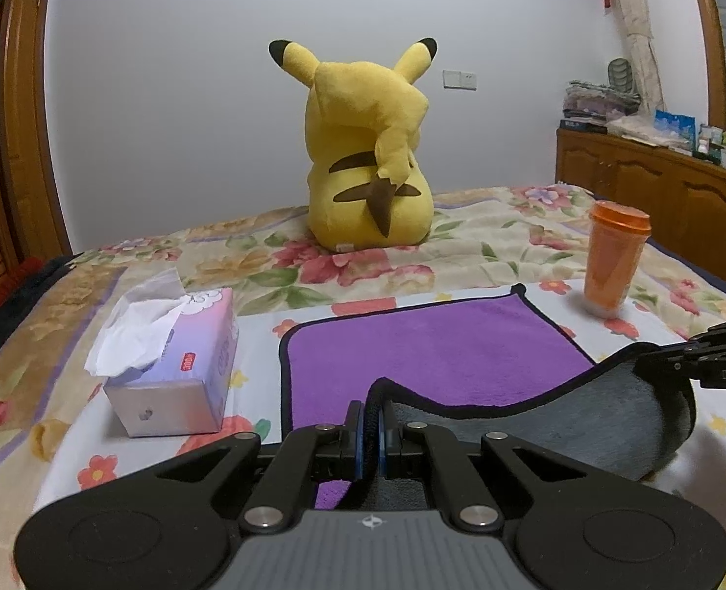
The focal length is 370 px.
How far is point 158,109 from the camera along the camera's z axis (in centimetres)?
124.8

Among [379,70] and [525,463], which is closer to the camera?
[525,463]

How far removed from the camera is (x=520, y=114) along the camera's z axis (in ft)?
5.12

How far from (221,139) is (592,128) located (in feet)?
5.61

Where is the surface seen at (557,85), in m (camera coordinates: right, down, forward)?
(1.002, -1.133, 1.494)

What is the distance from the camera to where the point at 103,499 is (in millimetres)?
51

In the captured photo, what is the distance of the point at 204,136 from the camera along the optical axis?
136.0 centimetres

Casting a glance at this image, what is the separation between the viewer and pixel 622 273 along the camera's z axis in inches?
13.76

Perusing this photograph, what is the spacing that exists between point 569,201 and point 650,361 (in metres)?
0.85

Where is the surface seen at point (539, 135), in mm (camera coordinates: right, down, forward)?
(904, -855, 1618)

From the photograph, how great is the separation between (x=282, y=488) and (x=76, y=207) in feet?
6.28

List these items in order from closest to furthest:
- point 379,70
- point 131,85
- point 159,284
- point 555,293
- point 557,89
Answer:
point 159,284 → point 555,293 → point 379,70 → point 131,85 → point 557,89

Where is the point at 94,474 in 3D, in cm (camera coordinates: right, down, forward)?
(-21.7, 13.6, 20.5)

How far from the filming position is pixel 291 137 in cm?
144.7

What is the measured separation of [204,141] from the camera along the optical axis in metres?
1.37

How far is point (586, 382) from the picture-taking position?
222 mm

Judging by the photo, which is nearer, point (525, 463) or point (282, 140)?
point (525, 463)

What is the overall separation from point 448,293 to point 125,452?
1.280 ft

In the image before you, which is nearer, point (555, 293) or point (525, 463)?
point (525, 463)

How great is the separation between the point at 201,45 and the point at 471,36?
3.955ft

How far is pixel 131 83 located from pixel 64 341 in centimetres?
139.9

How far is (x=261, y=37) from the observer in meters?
1.22

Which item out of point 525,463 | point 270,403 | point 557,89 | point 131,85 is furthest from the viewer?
point 557,89
